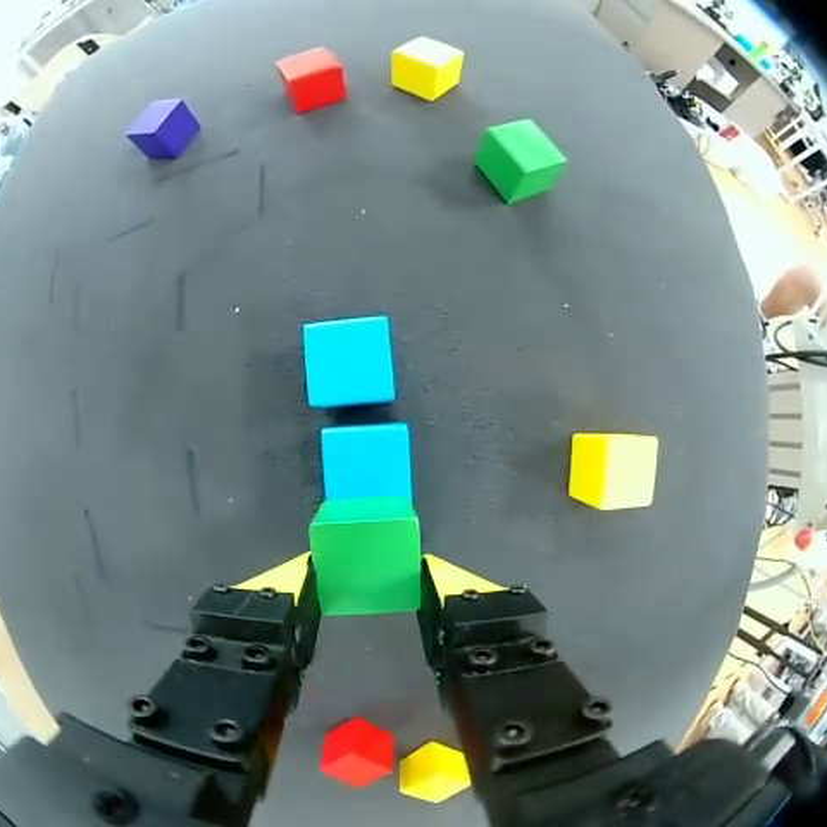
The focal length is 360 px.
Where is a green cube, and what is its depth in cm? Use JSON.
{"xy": [364, 541], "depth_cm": 10.0}
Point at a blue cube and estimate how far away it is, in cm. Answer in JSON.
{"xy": [348, 360], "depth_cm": 12.3}
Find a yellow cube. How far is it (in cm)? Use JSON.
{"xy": [614, 466], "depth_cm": 11.8}
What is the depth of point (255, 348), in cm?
15.6
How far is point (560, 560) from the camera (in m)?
0.149
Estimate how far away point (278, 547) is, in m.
0.156
